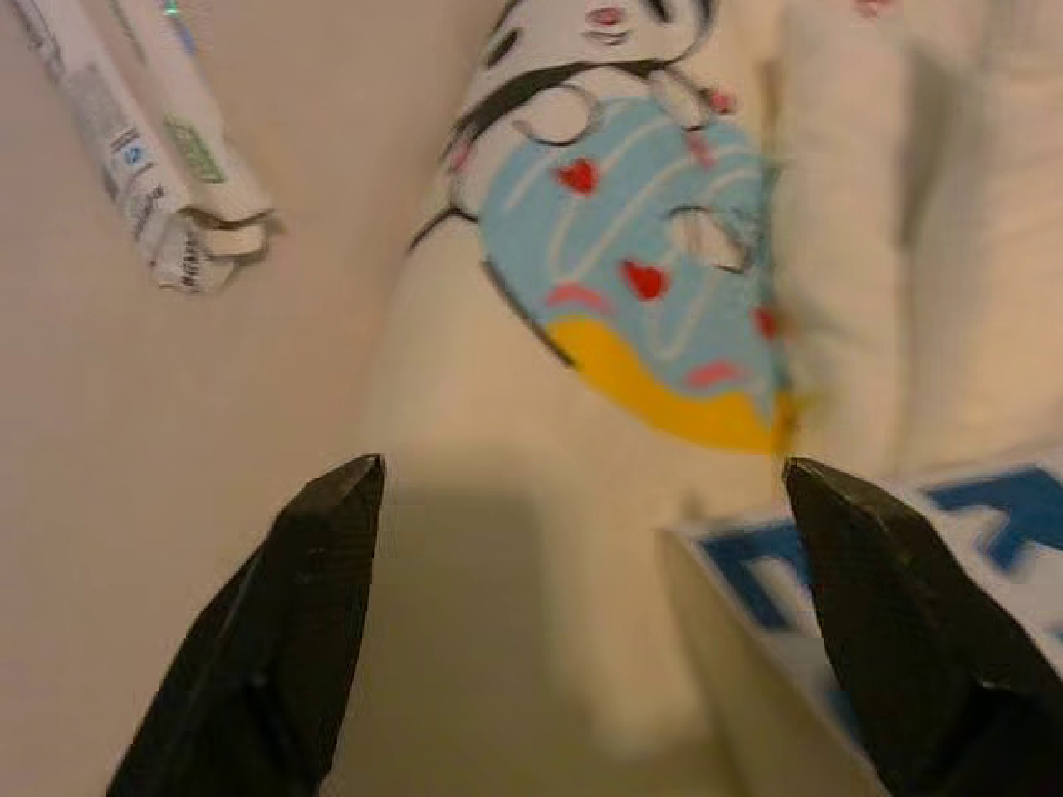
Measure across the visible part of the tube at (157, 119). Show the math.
Actual span: about 4.1 cm
Edge pixels: (91, 155), (210, 92)
Apparent span = sqrt((210 - 91)^2 + (155 - 92)^2) = 135 px
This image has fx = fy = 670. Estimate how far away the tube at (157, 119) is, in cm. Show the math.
Depth = focal length * actual span / apparent span = 670 * 4.1 / 135 = 20.3 cm
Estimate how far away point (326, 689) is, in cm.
7.8
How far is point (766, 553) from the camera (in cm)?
14.0
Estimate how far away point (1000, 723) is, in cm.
6.3
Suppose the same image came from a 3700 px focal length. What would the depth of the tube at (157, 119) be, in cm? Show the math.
Depth = focal length * actual span / apparent span = 3700 * 4.1 / 135 = 112.4 cm
